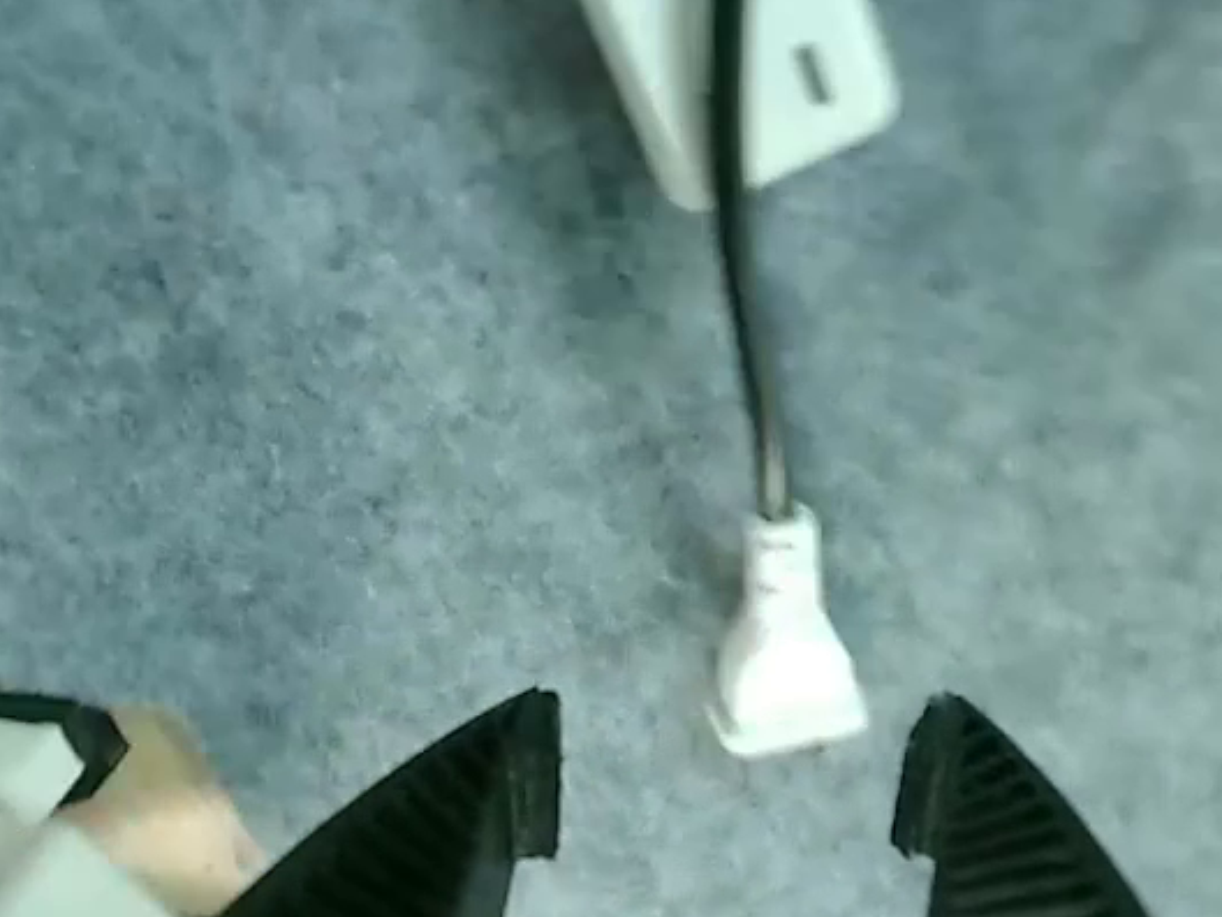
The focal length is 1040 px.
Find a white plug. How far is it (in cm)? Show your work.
Position in the image: (785, 670)
Endpoints: (745, 550), (797, 749)
Size in the image = √((797 - 745)² + (749 - 550)²) = 206 px
Physical size ≈ 3.3 cm
Depth = focal length · physical size / size in the image = 1040 · 3.3 / 206 = 16.7 cm
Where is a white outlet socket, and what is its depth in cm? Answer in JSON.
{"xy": [822, 84], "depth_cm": 12.3}
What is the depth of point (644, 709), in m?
0.174
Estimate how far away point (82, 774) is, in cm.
16.9
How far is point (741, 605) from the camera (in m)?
0.165
